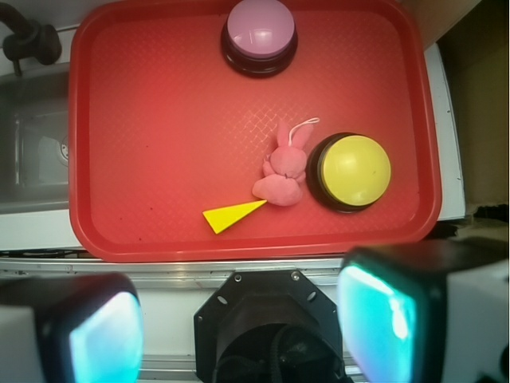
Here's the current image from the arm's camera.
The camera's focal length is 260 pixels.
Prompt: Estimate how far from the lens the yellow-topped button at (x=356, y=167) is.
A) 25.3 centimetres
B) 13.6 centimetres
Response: A) 25.3 centimetres

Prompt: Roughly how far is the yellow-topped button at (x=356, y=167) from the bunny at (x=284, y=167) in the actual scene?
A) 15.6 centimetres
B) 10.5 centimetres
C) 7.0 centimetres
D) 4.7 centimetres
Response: C) 7.0 centimetres

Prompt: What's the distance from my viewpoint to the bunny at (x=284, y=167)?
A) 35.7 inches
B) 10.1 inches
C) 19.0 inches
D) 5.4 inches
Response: B) 10.1 inches

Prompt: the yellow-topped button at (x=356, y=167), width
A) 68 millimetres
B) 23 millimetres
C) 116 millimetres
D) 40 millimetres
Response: A) 68 millimetres

